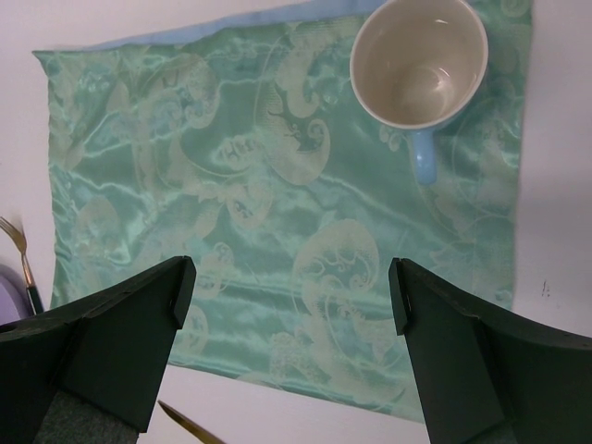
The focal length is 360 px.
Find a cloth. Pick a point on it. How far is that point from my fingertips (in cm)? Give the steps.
Where the fingertips would meet: at (289, 266), depth: about 14.9 cm
Cloth: at (227, 150), depth: about 38.4 cm
Ahead = object depth - fingertip depth = 38.4 - 14.9 = 23.5 cm
Right of the fingertips: about -7.6 cm
Down from the fingertips: about -9.2 cm
Straight-line distance = sqrt(ahead^2 + right^2 + down^2) = sqrt(23.5^2 + (-7.6)^2 + (-9.2)^2) = 26.4 cm
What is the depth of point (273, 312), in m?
0.39
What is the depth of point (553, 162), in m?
0.28
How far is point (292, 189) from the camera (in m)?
0.36
